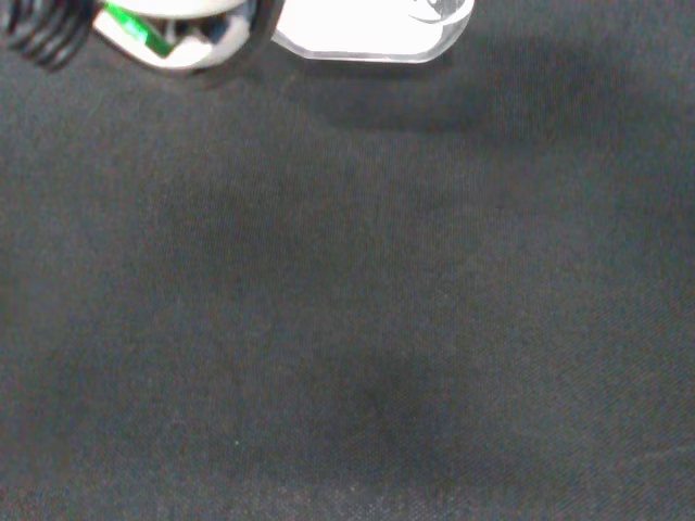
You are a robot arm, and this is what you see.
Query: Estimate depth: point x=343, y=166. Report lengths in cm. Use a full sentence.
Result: Point x=343, y=166 has a depth from the camera of 18.0 centimetres.
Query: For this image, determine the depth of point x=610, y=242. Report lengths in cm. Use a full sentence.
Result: Along the camera's viewing axis, point x=610, y=242 is 16.7 centimetres out.
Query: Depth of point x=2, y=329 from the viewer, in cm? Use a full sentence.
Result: Point x=2, y=329 lies at roughly 16.6 centimetres from the camera.
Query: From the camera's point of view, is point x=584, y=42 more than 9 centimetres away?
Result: yes
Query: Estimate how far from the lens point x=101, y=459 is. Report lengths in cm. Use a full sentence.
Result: In camera coordinates, point x=101, y=459 has a depth of 15.2 centimetres.
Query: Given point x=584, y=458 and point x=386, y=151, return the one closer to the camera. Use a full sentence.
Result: Depth-wise, of point x=584, y=458 and point x=386, y=151, the nearer is point x=584, y=458.
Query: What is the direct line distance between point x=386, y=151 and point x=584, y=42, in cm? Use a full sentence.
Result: Taking depth into account, point x=386, y=151 and point x=584, y=42 are 6.8 centimetres apart.
